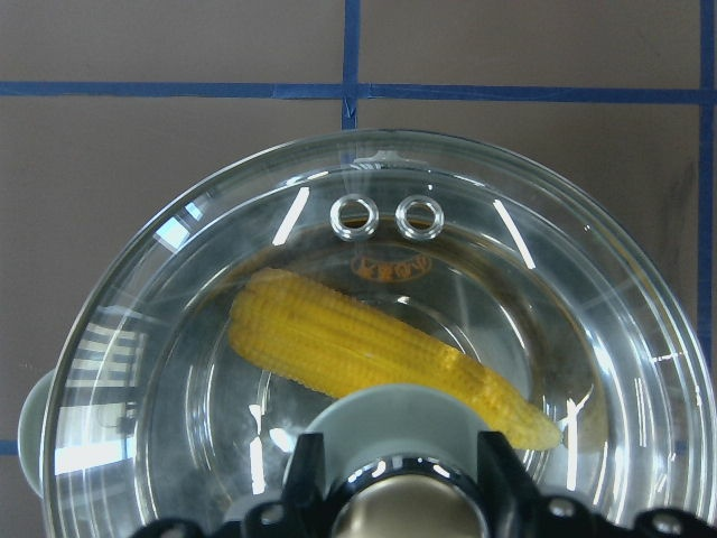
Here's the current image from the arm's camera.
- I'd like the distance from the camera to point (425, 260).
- 24.6cm, roughly.
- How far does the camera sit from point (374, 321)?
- It's 25.3cm away.
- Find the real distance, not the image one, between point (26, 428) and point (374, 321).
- approx 16.0cm
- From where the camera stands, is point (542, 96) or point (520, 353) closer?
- I'd say point (520, 353).
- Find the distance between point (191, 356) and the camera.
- 23.6cm.
